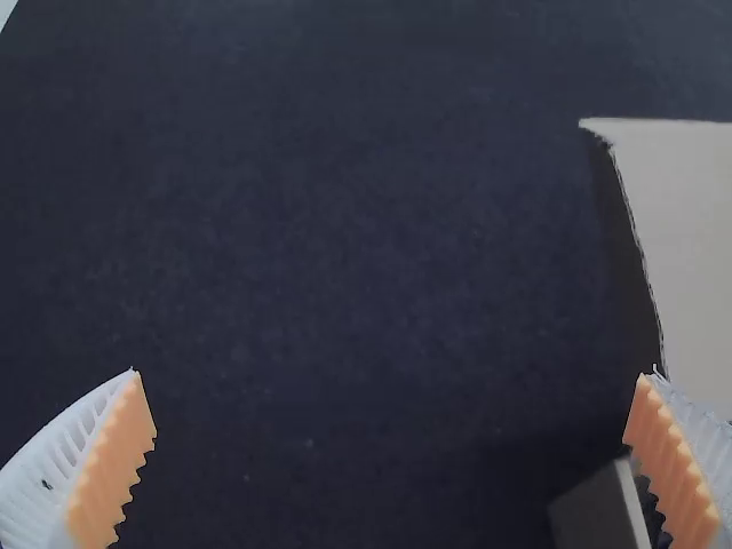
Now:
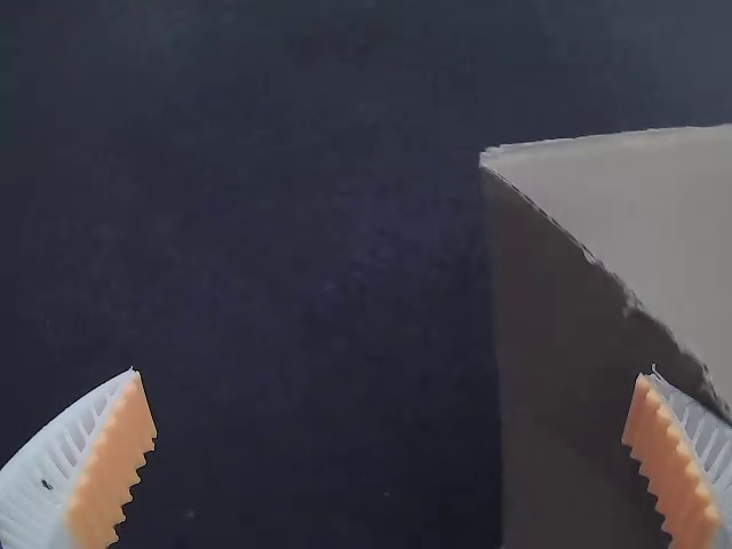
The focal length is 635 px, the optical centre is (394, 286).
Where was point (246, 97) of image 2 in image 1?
[368, 73]
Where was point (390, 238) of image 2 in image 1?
[504, 207]
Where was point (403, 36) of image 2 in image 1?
[508, 36]
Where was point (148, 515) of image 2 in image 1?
[265, 439]
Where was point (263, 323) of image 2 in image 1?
[390, 269]
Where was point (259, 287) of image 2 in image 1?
[385, 238]
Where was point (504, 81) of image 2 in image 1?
[598, 86]
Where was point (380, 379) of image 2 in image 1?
[495, 326]
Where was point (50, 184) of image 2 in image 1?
[172, 129]
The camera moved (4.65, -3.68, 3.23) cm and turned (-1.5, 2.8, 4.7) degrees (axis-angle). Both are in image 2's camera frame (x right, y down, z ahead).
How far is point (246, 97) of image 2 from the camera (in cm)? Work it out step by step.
In image 1: (368, 73)
Lens distortion: too large to triangulate
Depth ≈ 40.4 cm
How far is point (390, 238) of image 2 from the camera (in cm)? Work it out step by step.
In image 1: (504, 207)
Lens distortion: small
Without the rotation = (504, 207) rotated by (1.5, -2.8, -4.7) degrees = (465, 183)
Parallax in x = 465 - 390 = 75 px
Pixels from centre = 465 - 394 = 71 px
Depth = (focal length × move right - pixels from centre × move ahead) / parallax = (635 × 4.65 - 71 × 3.23) / 75 = (2952.75 - 229.33) / 75 = 2723.42 / 75 = 36.3 cm
